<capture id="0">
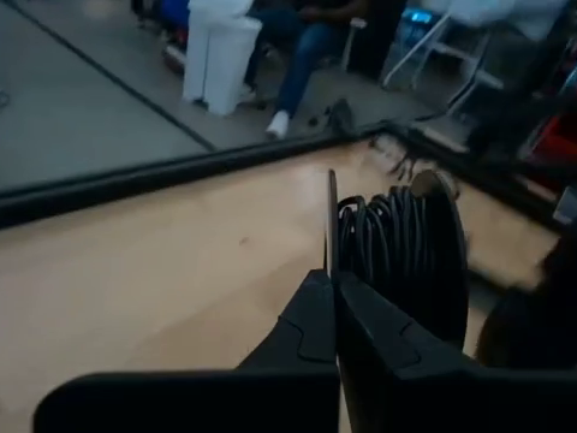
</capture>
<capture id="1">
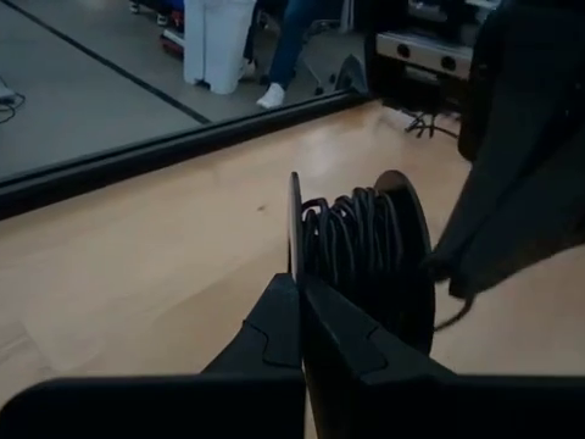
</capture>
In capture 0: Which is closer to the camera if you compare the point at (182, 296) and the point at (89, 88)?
point at (182, 296)
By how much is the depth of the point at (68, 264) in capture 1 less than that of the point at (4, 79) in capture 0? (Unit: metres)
1.98
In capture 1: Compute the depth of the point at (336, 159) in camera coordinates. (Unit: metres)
0.42
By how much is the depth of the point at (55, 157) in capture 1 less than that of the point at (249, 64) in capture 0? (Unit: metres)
1.21
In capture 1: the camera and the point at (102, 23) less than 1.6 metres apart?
No
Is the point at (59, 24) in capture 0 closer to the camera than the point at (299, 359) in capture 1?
No
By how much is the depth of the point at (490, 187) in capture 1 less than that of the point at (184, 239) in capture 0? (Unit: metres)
0.19
